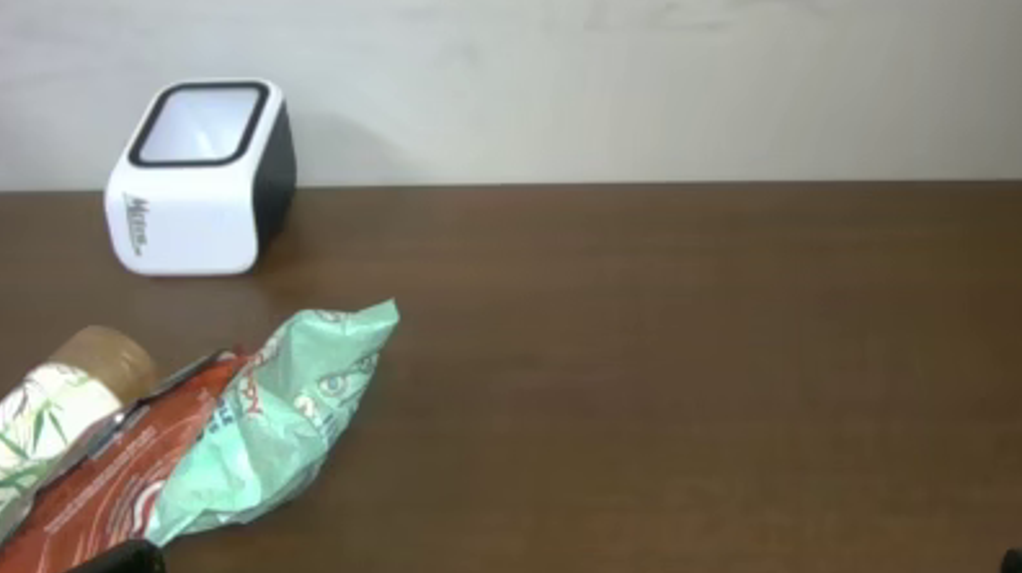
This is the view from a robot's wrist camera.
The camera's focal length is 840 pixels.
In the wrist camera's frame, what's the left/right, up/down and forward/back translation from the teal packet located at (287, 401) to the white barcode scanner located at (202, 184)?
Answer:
left 10.8 cm; up 10.4 cm; forward 16.7 cm
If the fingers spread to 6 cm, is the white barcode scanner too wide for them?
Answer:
yes
